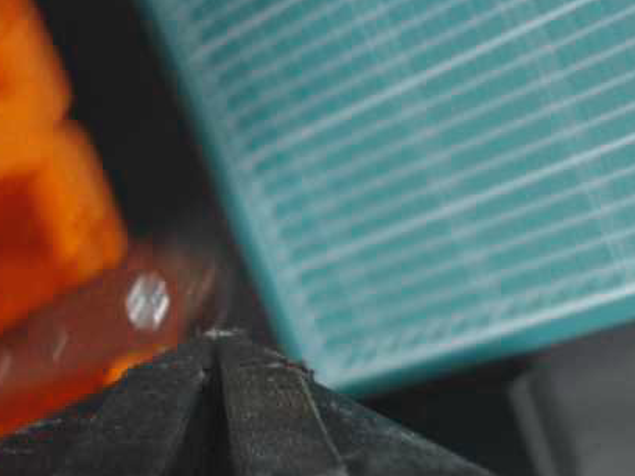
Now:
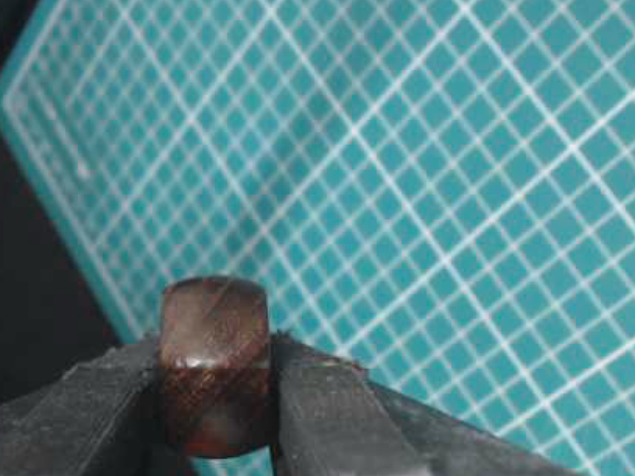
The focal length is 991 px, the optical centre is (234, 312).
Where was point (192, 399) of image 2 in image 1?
moved
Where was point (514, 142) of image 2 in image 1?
out of view
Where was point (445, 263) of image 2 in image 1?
out of view
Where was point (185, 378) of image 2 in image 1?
moved
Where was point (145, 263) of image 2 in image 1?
out of view
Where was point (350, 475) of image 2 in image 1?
on the gripper
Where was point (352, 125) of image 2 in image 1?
out of view
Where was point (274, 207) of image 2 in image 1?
out of view
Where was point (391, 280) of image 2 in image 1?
out of view
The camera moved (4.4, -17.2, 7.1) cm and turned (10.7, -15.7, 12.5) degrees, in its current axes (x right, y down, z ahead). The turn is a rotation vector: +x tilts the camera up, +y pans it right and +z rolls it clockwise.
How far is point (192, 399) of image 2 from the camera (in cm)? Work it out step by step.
Same point in image 1: it moved, so can't triangulate
Depth ≈ 13.1 cm
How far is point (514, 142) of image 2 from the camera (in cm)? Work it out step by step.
Same point in image 1: out of view, so can't triangulate
Depth ≈ 27.6 cm
